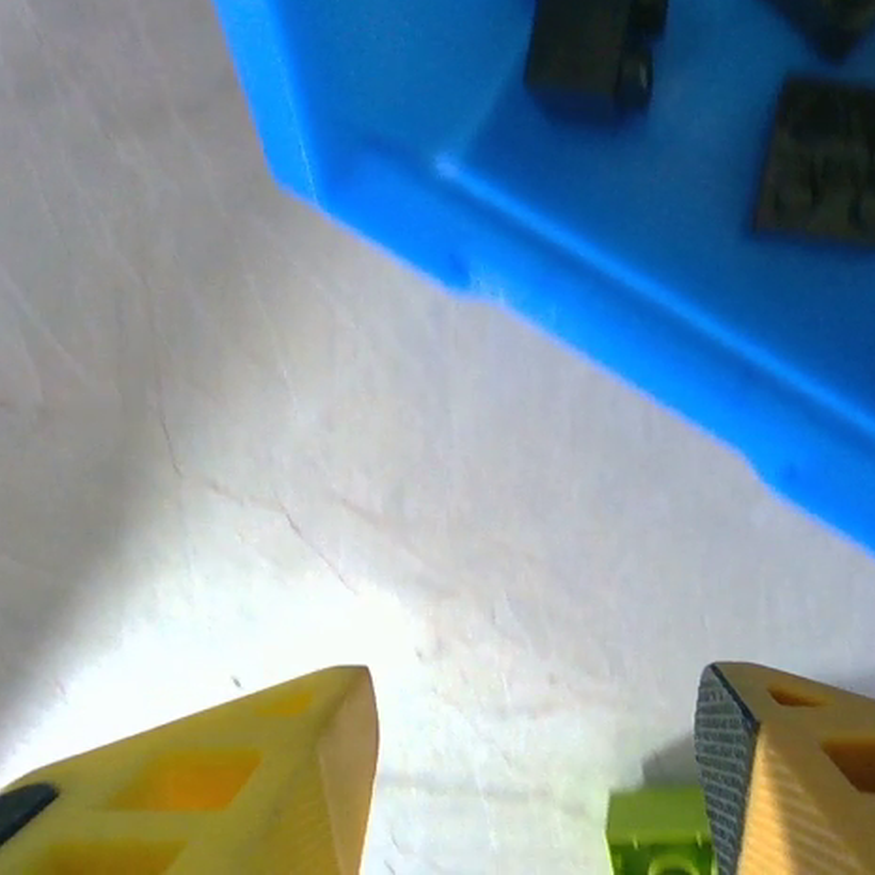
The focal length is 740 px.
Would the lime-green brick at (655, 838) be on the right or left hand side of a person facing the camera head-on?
left

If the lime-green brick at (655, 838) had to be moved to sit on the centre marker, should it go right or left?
left

